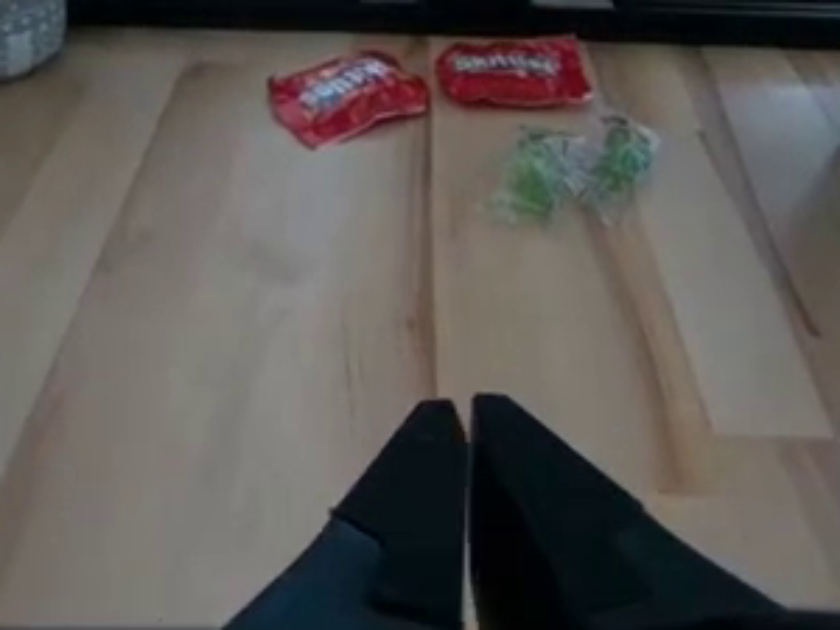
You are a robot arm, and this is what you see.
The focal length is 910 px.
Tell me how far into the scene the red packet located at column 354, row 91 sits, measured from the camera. approximately 46.7 cm
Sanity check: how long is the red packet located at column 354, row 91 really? approximately 7.8 cm
